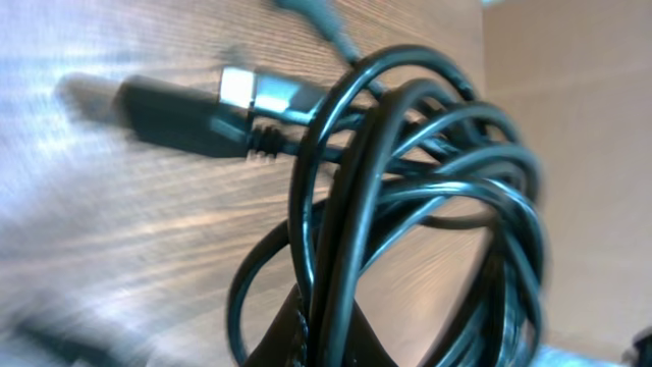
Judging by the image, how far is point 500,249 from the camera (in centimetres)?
10.6

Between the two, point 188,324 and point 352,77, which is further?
point 188,324

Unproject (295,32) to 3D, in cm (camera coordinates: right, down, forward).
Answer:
(-3.2, -15.7, 34.2)

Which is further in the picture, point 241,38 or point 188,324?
point 241,38

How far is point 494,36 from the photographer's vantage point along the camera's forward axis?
77.1 centimetres

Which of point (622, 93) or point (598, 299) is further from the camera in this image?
point (598, 299)

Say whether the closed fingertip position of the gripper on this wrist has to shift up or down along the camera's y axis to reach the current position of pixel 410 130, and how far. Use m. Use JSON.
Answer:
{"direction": "up", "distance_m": 0.046}

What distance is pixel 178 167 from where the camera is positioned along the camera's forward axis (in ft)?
0.836

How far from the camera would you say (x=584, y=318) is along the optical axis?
722mm

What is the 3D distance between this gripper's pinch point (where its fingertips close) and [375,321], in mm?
402

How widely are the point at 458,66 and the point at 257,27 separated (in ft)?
1.654

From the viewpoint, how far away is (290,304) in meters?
0.078

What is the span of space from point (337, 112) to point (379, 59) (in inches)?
0.69

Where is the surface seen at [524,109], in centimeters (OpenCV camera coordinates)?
(45.0, -17.0, 75.1)

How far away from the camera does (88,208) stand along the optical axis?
211 millimetres

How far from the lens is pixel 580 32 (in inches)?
26.46

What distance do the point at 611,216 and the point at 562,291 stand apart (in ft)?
0.643

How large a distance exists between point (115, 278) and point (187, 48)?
178 millimetres

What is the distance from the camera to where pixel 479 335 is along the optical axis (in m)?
0.116

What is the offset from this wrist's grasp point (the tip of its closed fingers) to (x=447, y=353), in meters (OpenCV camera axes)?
(0.043, 0.025, 0.019)

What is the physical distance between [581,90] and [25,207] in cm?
88.2

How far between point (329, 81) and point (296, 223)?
336 millimetres

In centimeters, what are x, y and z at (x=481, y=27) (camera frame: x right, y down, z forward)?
(36.1, -36.6, 76.8)

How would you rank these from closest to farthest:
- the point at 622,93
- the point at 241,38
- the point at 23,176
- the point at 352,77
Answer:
the point at 352,77 < the point at 23,176 < the point at 241,38 < the point at 622,93

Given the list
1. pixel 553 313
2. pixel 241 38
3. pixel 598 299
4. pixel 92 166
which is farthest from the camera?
pixel 553 313

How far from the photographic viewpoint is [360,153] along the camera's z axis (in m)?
0.066

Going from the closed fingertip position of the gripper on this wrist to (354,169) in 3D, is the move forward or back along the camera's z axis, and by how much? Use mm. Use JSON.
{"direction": "back", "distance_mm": 30}
